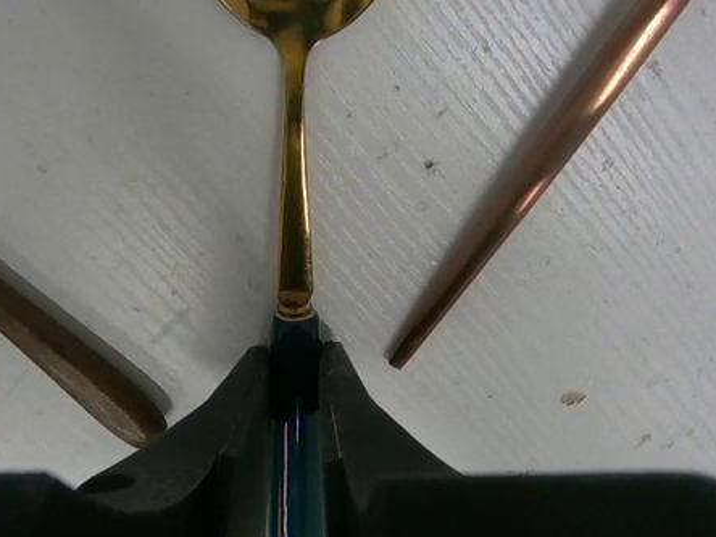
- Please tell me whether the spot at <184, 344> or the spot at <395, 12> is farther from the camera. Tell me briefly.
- The spot at <184, 344> is more distant.
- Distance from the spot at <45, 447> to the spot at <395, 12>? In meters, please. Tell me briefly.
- Just about 0.132 m.
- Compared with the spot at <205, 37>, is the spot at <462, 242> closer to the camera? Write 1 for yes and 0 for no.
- 0
